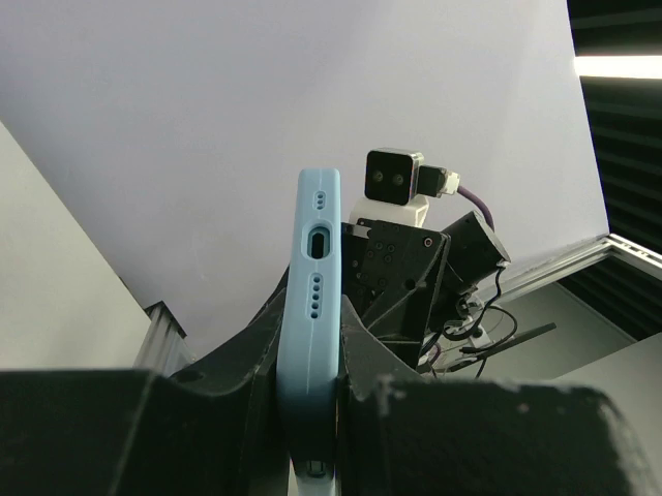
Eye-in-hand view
From where the picture was taken, point [647, 135] is about 209cm away.
Going straight from point [332, 286] to point [644, 136] covers 267cm.
The range from the camera to point [656, 234] is 231cm.
Point [644, 136] has a depth from the camera of 210cm.
